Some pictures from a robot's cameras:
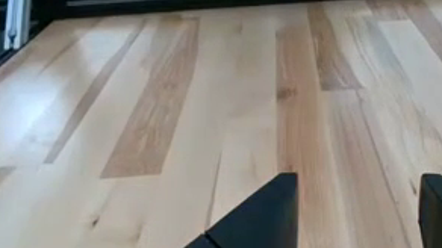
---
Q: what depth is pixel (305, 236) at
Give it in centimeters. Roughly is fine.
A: 28 cm
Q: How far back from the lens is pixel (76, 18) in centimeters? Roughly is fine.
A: 65 cm
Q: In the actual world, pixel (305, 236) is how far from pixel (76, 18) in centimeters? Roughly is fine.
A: 48 cm
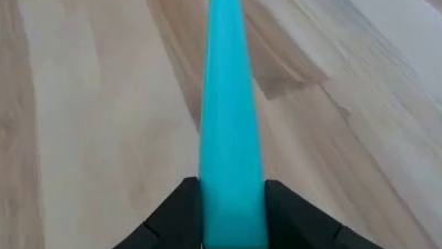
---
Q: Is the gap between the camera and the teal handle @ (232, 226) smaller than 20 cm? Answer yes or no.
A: Yes
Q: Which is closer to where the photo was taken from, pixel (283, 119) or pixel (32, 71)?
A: Pixel (283, 119)
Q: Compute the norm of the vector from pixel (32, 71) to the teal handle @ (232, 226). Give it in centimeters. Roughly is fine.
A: 20 cm
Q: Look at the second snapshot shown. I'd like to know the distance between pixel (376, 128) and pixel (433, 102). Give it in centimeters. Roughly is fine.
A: 4 cm
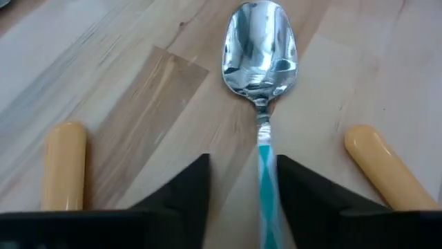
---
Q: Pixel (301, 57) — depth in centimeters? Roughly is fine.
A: 10 cm
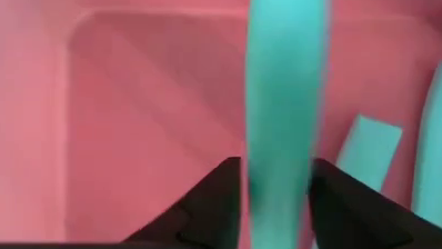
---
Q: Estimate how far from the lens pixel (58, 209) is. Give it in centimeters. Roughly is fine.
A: 16 cm
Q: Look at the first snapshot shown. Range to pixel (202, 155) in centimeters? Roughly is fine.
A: 36 cm
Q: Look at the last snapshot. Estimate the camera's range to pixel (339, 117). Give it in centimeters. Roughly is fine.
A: 15 cm
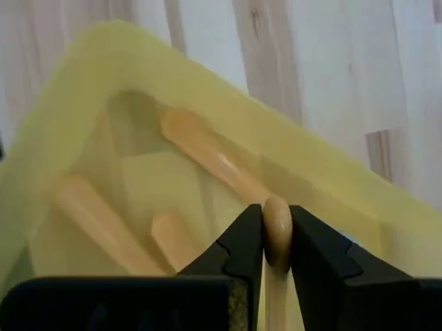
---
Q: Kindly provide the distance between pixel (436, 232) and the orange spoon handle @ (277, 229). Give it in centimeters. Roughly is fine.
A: 23 cm
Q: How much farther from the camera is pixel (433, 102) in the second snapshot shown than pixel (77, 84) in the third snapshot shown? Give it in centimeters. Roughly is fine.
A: 9 cm
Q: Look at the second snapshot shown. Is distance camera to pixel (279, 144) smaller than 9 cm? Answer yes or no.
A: No
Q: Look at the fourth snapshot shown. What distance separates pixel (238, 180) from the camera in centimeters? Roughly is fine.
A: 9 cm
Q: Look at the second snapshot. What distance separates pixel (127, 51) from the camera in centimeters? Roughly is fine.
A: 24 cm
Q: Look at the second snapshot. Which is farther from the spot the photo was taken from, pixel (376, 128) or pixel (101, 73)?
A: Pixel (101, 73)
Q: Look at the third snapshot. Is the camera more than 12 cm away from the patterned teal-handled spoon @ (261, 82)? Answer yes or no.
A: No
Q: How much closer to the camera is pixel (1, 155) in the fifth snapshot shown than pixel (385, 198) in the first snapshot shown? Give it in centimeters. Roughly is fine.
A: 13 cm
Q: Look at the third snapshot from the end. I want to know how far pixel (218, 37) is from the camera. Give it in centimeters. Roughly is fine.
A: 12 cm
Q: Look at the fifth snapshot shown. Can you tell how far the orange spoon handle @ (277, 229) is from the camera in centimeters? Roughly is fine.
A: 9 cm
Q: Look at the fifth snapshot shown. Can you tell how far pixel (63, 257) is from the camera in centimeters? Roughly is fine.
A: 17 cm
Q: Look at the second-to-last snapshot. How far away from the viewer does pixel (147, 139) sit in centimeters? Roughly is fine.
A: 15 cm
